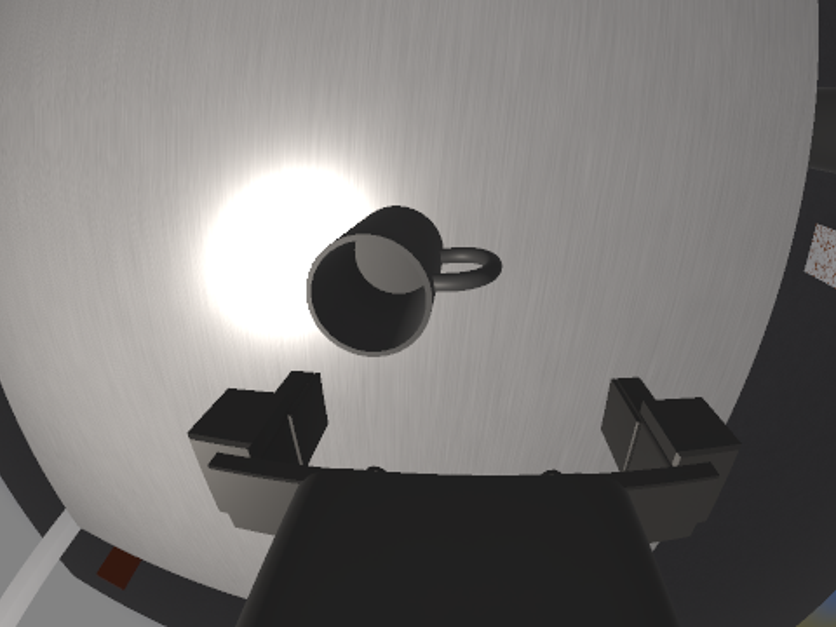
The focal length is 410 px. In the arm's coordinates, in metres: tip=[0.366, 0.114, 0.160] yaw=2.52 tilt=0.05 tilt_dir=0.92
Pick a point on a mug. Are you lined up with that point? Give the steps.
Mug: pixel (385, 283)
Spot straight below the gripper: (468, 255)
Offset right in the picture ≈ -0.058 m
Offset up in the picture ≈ -0.019 m
Picture right, in the arm's axes = (cos(yaw), sin(yaw)) = (cos(2.52), sin(2.52)) = (-0.813, 0.582)
Picture up, in the arm's axes = (-sin(yaw), cos(yaw)) = (-0.582, -0.813)
Move = offset right * picture right + offset up * picture up = -0.058 * (-0.813, 0.582) + (-0.019) * (-0.582, -0.813) = (0.058, -0.018) m
New position = tip + move = (0.366, 0.114) + (0.058, -0.018) = (0.424, 0.096) m
Distance to move = sqrt(0.058^2 + (-0.018)^2) = 0.061 m
Lined up (within 0.02 m)? 0.061 >= 0.02, so no
